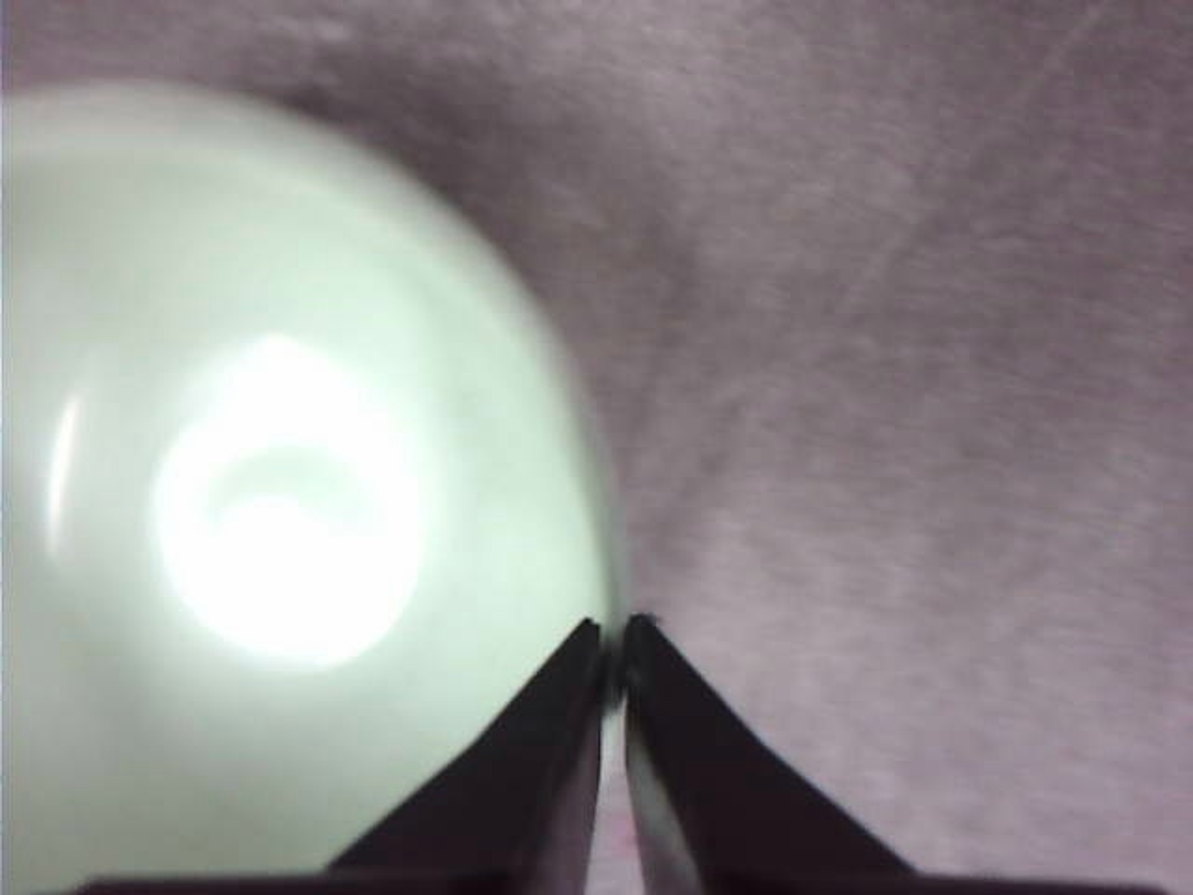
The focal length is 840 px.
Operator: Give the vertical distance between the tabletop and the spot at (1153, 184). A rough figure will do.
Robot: 0 millimeters.
